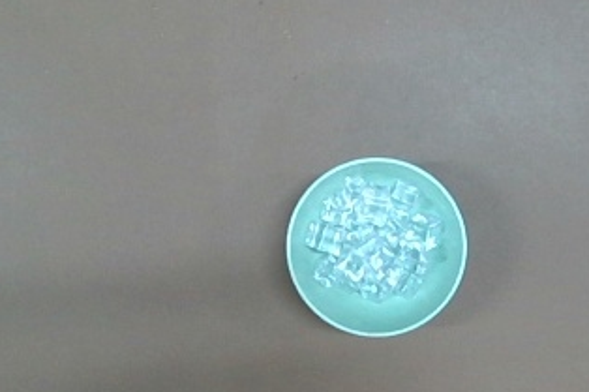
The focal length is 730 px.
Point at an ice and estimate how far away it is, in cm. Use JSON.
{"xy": [374, 241], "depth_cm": 57.1}
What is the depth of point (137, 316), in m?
0.601
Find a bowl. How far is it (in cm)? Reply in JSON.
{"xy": [299, 256], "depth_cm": 56.1}
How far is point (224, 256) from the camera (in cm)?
59.5
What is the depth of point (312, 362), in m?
0.608
